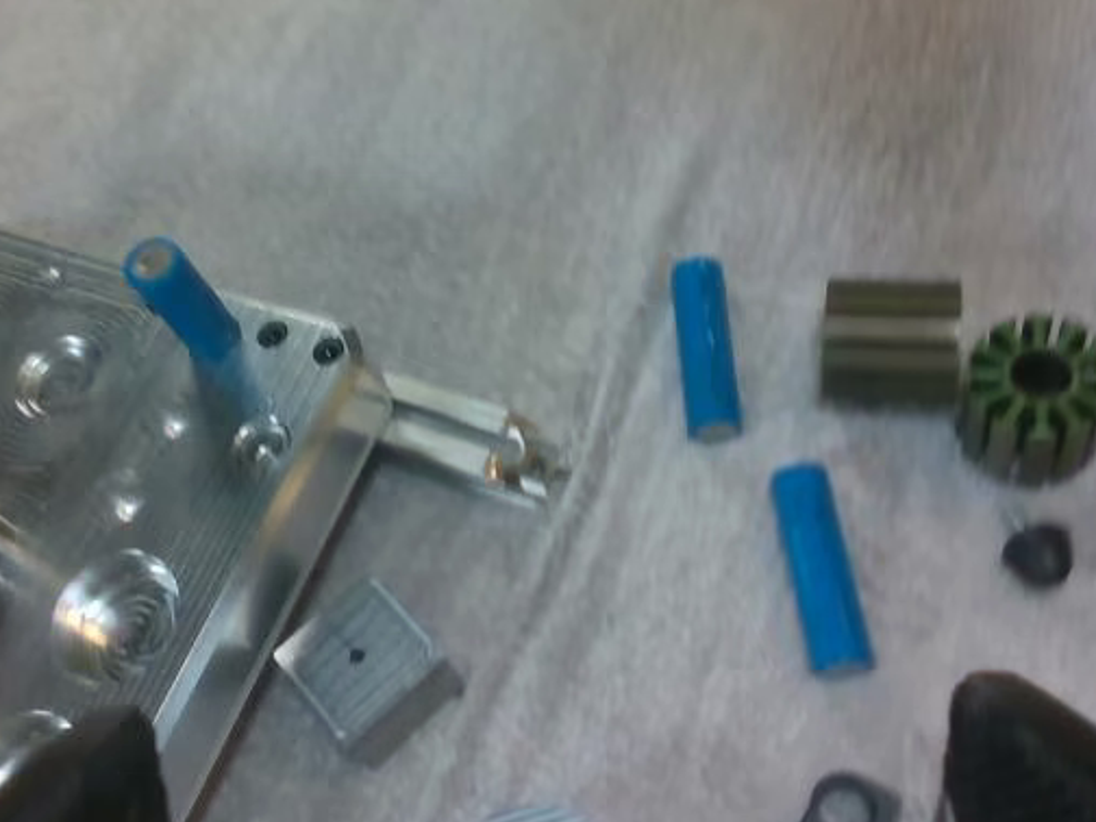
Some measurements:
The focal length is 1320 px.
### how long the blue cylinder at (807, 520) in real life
64 millimetres

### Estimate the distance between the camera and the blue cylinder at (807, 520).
401 millimetres

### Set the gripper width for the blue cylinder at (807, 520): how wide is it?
17 millimetres

